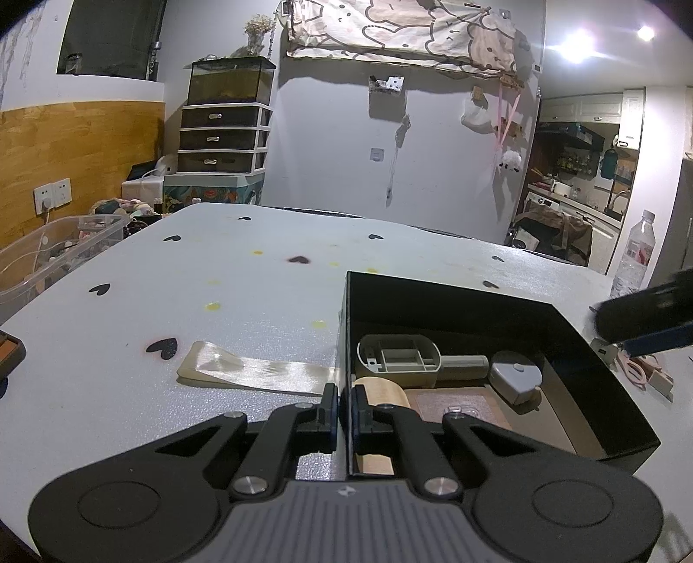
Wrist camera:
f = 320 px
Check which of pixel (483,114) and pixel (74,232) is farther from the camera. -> pixel (483,114)
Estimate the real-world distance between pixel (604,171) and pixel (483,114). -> 2.163 meters
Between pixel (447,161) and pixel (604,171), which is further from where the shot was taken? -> pixel (604,171)
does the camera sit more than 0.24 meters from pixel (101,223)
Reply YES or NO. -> YES
